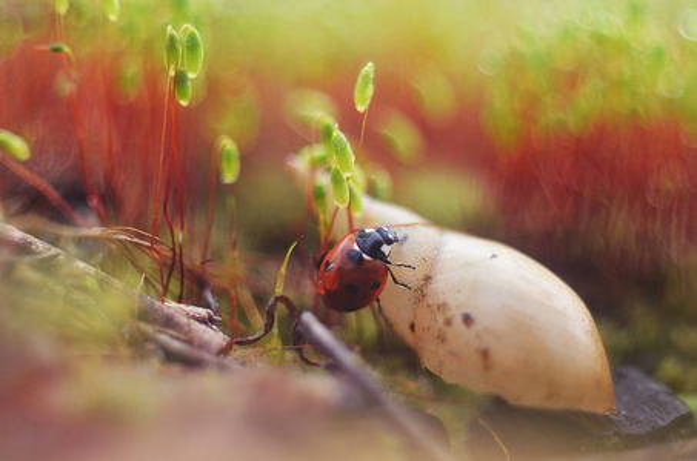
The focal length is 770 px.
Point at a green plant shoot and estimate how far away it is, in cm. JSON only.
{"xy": [283, 272], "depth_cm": 5.4}
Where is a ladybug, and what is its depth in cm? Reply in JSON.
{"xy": [357, 269], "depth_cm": 5.3}
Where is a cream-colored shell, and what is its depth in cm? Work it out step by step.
Location: (491, 317)
Edges: (340, 215), (611, 403)
Span in pixels = √((611 - 340)² + (403 - 215)²) = 330 px
Real span ≈ 2.2 cm
Distance from the camera = focal length × real span / span in pixels = 770 × 2.2 / 330 = 5.1 cm
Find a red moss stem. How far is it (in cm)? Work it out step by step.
Location: (159, 182)
Edges: (162, 298), (168, 72)
Span in pixels = √((168 - 162)² + (298 - 72)²) = 226 px
Real span ≈ 1.7 cm
Distance from the camera = focal length × real span / span in pixels = 770 × 1.7 / 226 = 5.8 cm
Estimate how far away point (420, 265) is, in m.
0.056
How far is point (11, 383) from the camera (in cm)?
4.0
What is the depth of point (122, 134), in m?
0.074
